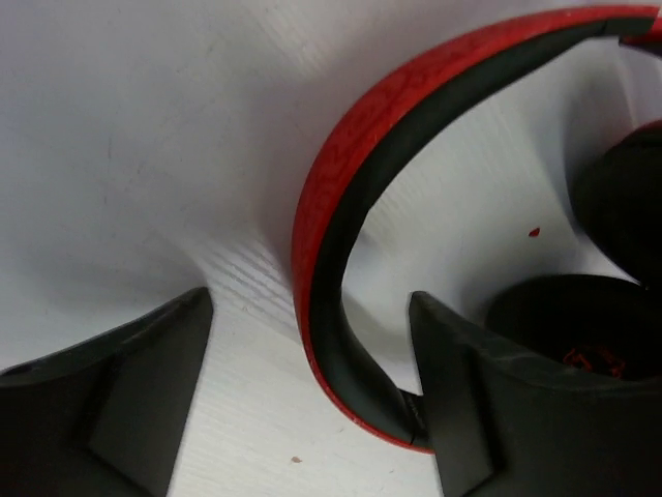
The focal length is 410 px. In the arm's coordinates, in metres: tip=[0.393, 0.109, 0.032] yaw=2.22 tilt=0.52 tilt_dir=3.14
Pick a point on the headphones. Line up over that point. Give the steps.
Headphones: pixel (426, 93)
Going straight down, the gripper lands at: (308, 298)
Offset right in the picture ≈ 0.024 m
Offset up in the picture ≈ 0.072 m
Picture right, in the arm's axes = (cos(yaw), sin(yaw)) = (cos(2.22), sin(2.22)) = (-0.605, 0.797)
Picture up, in the arm's axes = (-sin(yaw), cos(yaw)) = (-0.797, -0.605)
Move = offset right * picture right + offset up * picture up = 0.024 * (-0.605, 0.797) + 0.072 * (-0.797, -0.605) = (-0.072, -0.024) m
Target = tip + move = (0.393, 0.109) + (-0.072, -0.024) = (0.321, 0.085) m
Length of the move = sqrt((-0.072)^2 + (-0.024)^2) = 0.076 m
Lined up already (within 0.02 m)? 0.076 >= 0.02, so no
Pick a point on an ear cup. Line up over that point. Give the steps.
Ear cup: pixel (617, 194)
Going straight down, the gripper lands at: (308, 298)
Offset right in the picture ≈ 0.121 m
Offset up in the picture ≈ 0.032 m
Picture right, in the arm's axes = (cos(yaw), sin(yaw)) = (cos(2.22), sin(2.22)) = (-0.605, 0.797)
Picture up, in the arm's axes = (-sin(yaw), cos(yaw)) = (-0.797, -0.605)
Move = offset right * picture right + offset up * picture up = 0.121 * (-0.605, 0.797) + 0.032 * (-0.797, -0.605) = (-0.099, 0.077) m
Target = tip + move = (0.393, 0.109) + (-0.099, 0.077) = (0.294, 0.186) m
Length of the move = sqrt((-0.099)^2 + 0.077^2) = 0.125 m
Lined up already (within 0.02 m)? 0.125 >= 0.02, so no
